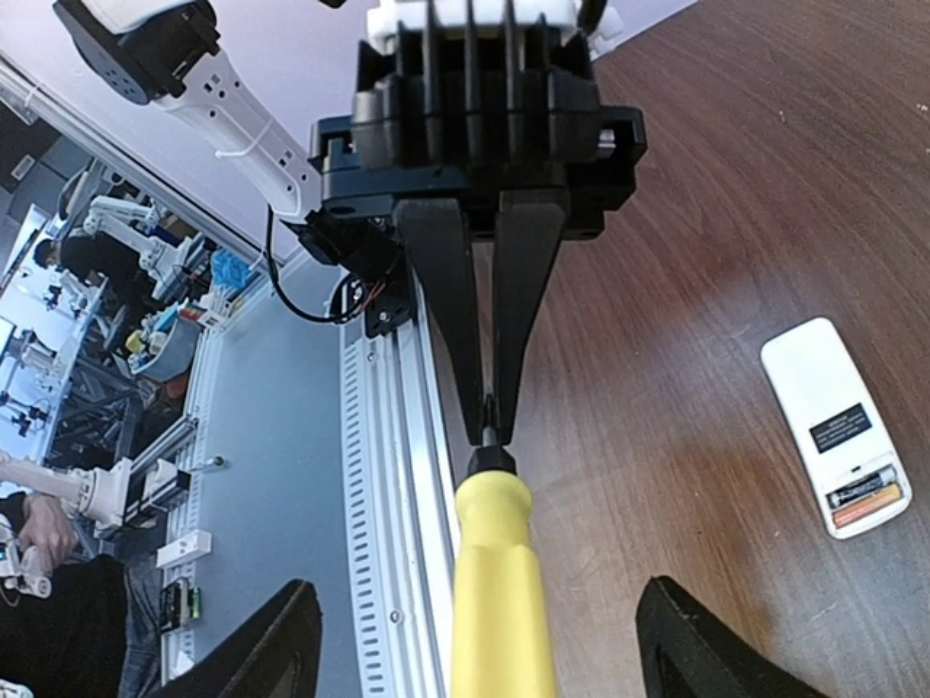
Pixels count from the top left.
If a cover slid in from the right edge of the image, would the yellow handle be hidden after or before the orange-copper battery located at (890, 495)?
after

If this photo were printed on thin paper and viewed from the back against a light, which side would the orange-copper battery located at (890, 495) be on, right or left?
left

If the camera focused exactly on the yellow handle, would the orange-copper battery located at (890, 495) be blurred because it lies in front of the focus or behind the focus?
behind the focus

